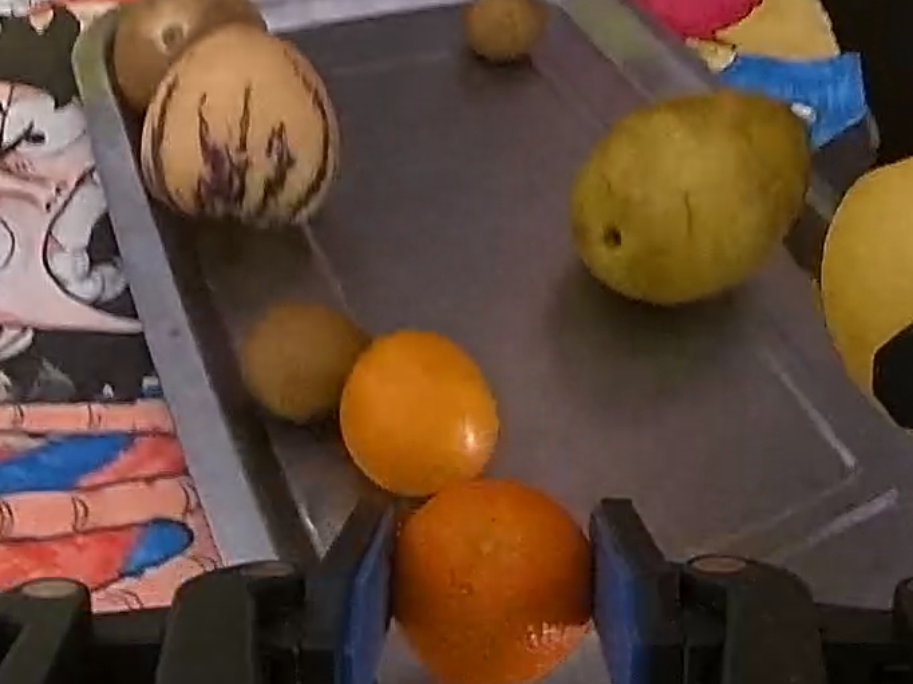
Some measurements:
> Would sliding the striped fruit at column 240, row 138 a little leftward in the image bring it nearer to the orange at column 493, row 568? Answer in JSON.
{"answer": "no"}
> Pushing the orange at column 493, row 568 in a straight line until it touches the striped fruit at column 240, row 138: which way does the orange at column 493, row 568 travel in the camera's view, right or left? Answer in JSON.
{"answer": "left"}
